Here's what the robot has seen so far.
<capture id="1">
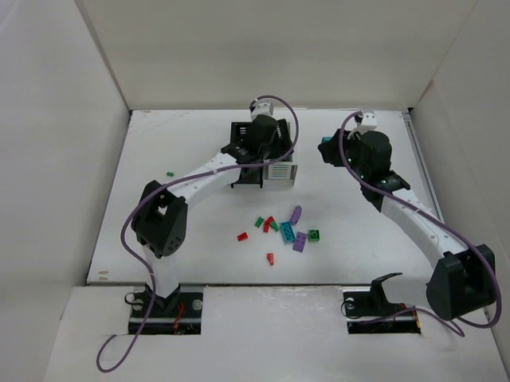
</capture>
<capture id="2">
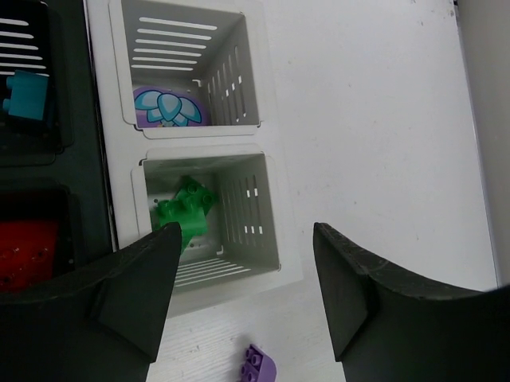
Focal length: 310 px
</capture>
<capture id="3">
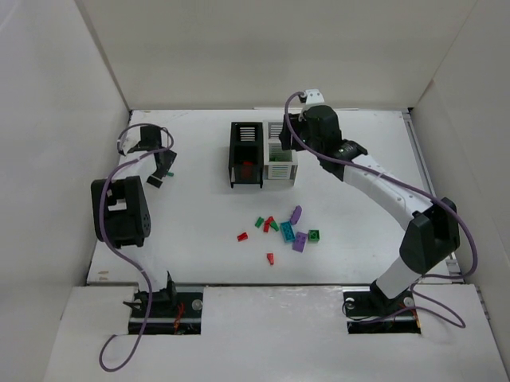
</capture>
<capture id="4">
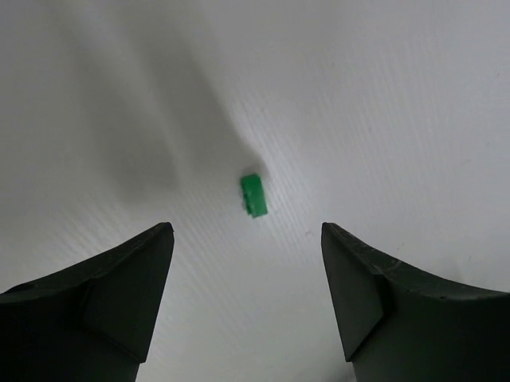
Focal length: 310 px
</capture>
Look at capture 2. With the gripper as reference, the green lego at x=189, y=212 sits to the left.
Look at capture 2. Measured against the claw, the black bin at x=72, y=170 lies left.
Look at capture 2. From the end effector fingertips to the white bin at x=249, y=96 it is 0.10 m.
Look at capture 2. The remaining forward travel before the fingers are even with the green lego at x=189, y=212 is 0.07 m.
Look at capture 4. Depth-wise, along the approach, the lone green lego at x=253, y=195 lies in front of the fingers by 0.03 m.
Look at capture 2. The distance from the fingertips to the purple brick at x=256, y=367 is 0.21 m.
